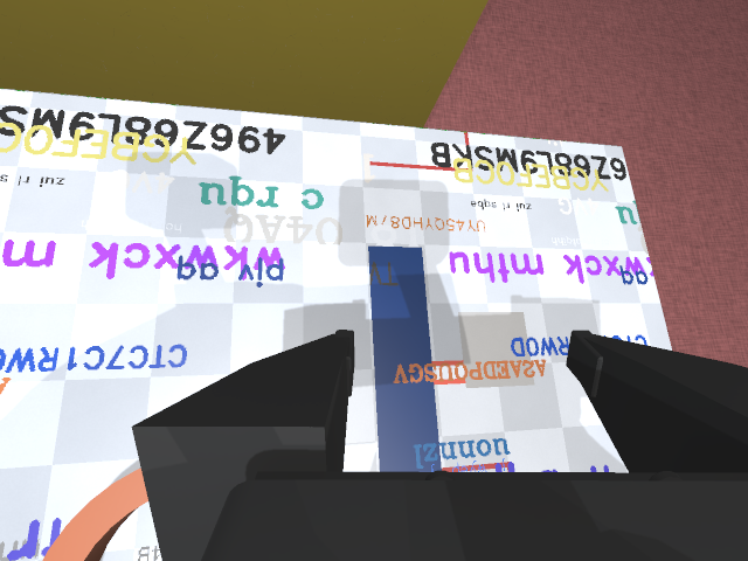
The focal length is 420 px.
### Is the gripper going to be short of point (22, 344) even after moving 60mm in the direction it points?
No.

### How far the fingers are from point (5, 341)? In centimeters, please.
About 18.6cm.

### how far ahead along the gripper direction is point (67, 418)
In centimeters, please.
About 2.4cm.

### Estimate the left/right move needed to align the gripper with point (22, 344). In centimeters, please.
Left by 17.5cm.

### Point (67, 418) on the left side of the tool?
Yes.

